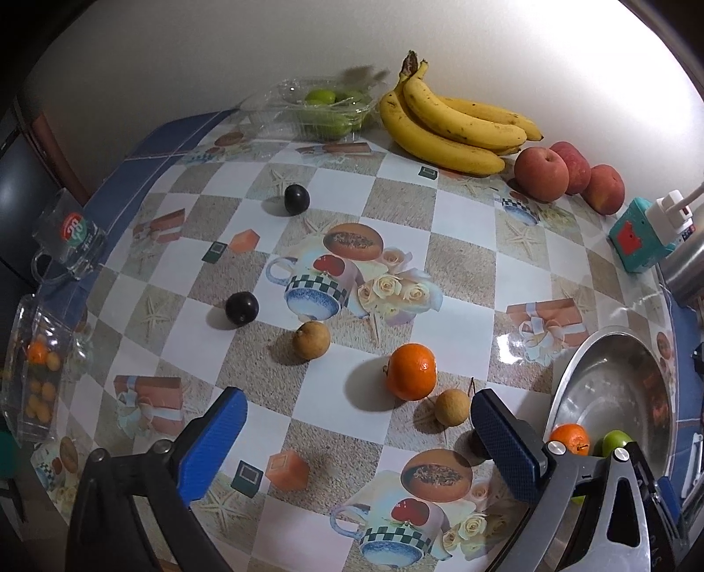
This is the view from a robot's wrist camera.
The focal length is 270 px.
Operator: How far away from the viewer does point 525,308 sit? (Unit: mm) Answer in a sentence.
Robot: The depth of point 525,308 is 207mm.
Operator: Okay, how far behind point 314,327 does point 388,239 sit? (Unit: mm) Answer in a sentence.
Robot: The extra depth of point 388,239 over point 314,327 is 55mm.
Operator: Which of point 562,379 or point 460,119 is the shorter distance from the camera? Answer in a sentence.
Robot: Of point 562,379 and point 460,119, the lower depth value goes to point 562,379.
